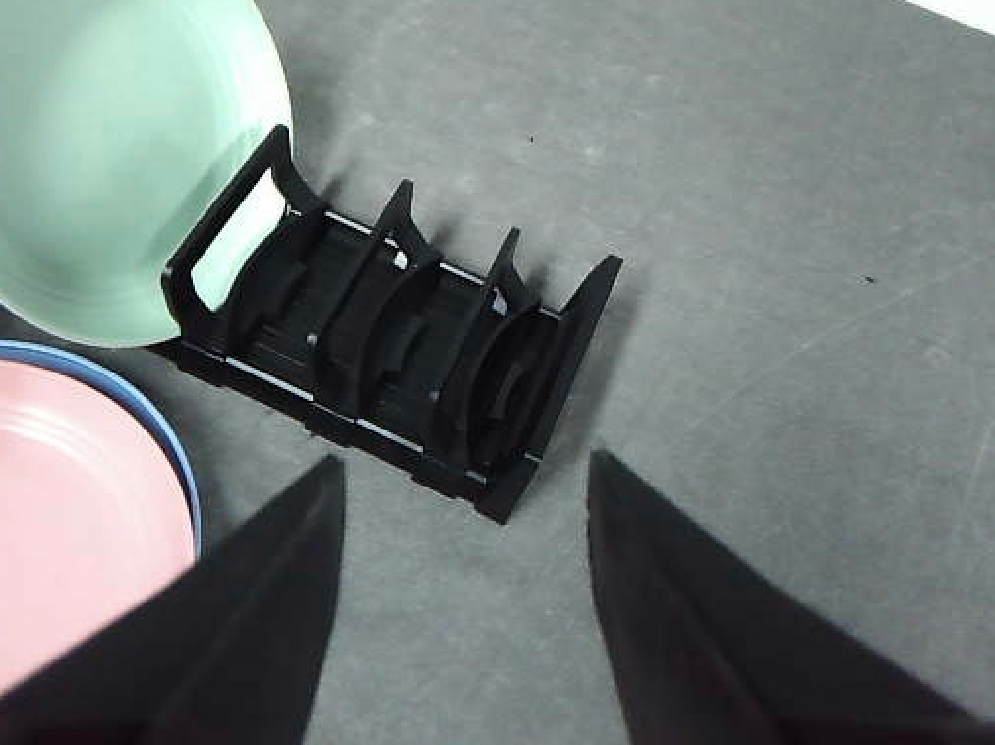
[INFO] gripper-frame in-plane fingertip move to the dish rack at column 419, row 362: left by 2.3 centimeters, down by 13.9 centimeters
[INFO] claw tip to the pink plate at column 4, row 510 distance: 34.4 centimeters
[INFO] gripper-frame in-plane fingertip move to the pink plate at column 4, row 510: left by 20.1 centimeters, down by 16.7 centimeters
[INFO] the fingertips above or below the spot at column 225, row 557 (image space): above
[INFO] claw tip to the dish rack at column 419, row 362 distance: 33.8 centimeters
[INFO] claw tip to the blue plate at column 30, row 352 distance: 35.6 centimeters
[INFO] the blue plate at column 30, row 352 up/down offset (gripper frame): down by 11.4 centimeters
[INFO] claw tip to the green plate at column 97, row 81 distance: 35.3 centimeters
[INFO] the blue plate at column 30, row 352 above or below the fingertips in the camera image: above
